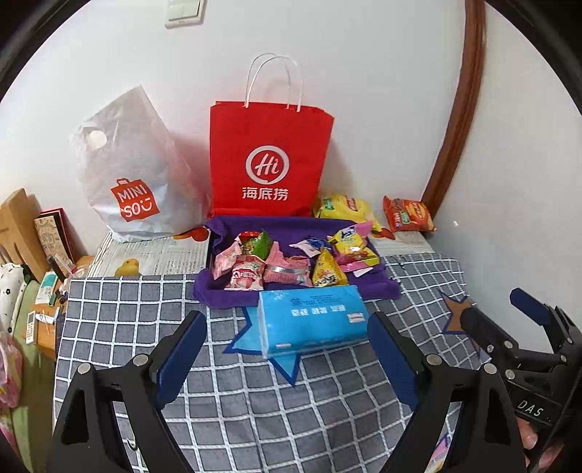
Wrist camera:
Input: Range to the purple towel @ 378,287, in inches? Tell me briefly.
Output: In this image, the depth of the purple towel @ 378,287 is roughly 14.8 in.
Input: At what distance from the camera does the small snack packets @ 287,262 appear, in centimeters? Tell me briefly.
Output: Along the camera's viewing axis, the small snack packets @ 287,262 is 36.8 cm out.
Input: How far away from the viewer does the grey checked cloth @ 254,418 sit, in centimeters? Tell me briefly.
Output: The z-distance from the camera to the grey checked cloth @ 254,418 is 22.2 cm.
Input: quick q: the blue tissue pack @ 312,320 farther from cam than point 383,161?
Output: no
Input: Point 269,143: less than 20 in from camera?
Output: yes
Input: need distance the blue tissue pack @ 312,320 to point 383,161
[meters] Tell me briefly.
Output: distance from the blue tissue pack @ 312,320 to point 383,161 is roughly 0.515 m
